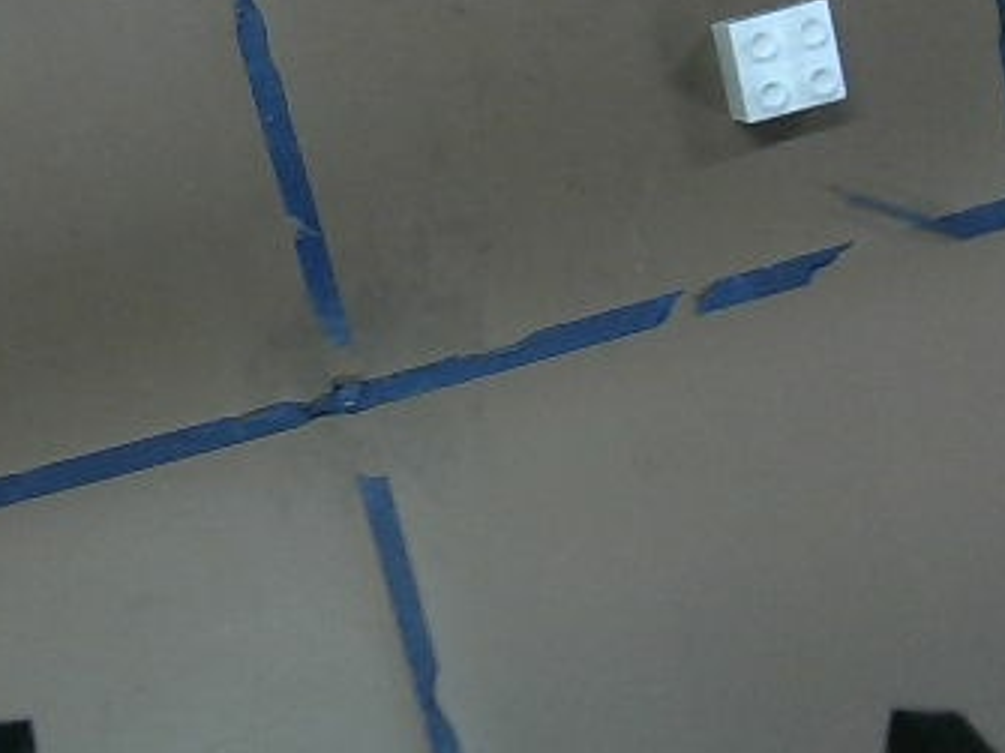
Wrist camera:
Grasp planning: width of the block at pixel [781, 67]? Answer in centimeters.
I'd put it at 3.5 cm.
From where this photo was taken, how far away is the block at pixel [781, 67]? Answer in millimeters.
About 434 mm from the camera.
